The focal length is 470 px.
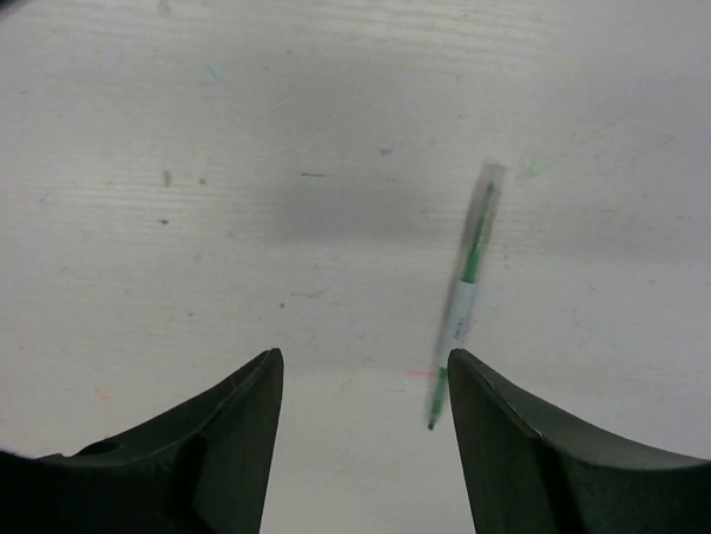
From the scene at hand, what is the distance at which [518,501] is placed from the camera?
0.076m

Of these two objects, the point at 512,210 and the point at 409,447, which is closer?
the point at 512,210

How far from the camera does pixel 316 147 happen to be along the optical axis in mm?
197

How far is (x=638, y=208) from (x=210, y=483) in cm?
20.7

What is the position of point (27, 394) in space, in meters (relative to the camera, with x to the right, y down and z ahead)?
(-0.178, 0.069, 0.254)

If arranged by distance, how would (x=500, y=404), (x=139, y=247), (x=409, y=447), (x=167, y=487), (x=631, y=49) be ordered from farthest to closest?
(x=409, y=447) → (x=139, y=247) → (x=631, y=49) → (x=500, y=404) → (x=167, y=487)

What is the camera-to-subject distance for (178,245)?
0.709ft

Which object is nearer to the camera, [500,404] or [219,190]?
[500,404]

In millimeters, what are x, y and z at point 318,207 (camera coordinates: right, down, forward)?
(-16, -26, 207)

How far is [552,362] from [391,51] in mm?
171

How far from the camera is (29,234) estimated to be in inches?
8.48

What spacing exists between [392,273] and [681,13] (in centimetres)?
15.2

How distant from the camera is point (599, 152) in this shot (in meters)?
0.195

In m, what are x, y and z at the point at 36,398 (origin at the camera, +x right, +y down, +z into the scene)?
(-0.174, 0.072, 0.255)

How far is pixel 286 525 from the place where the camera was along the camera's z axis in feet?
0.969

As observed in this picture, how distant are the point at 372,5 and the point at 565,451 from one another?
0.548 feet

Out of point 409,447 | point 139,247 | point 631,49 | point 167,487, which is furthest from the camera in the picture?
point 409,447

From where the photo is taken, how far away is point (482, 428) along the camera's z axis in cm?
9.9

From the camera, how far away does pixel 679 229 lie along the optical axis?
0.684ft

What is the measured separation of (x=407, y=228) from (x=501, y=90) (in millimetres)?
69

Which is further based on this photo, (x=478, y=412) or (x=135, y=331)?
(x=135, y=331)

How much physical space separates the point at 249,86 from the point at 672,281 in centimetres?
21.3

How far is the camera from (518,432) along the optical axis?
0.078 metres
